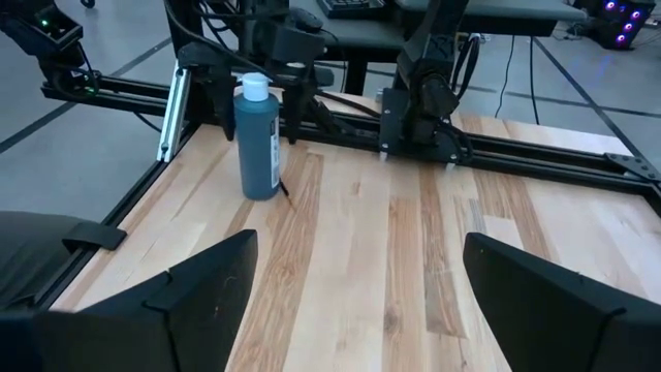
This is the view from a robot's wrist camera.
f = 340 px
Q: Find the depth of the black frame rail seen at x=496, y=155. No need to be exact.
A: 55 centimetres.
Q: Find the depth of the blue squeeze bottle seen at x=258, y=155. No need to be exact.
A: 41 centimetres.
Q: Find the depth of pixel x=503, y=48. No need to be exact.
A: 369 centimetres.
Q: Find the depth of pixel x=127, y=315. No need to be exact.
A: 6 centimetres.
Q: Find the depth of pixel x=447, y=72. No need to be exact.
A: 45 centimetres.
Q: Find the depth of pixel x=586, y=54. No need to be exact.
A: 378 centimetres.
